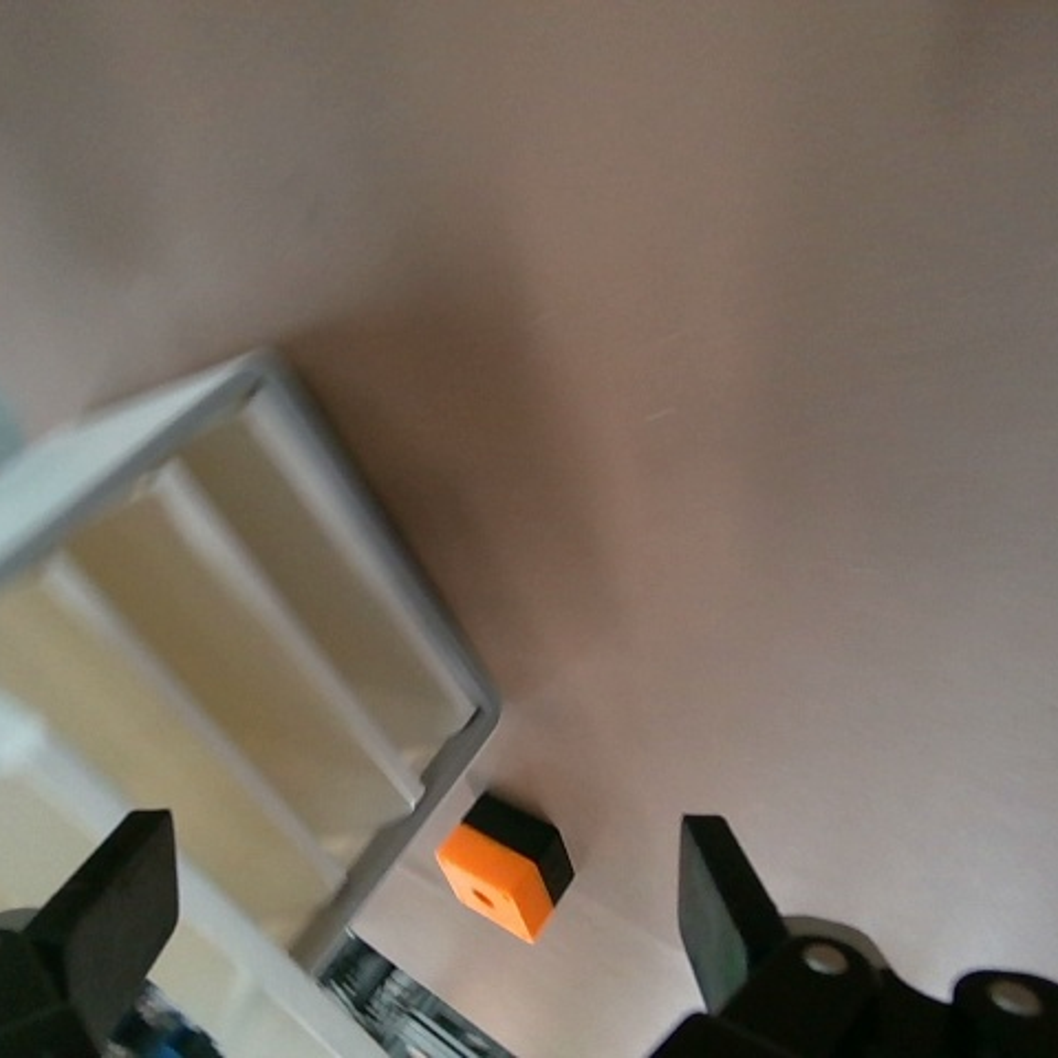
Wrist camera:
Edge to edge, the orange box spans 98 mm.
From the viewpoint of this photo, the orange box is 642 mm away.
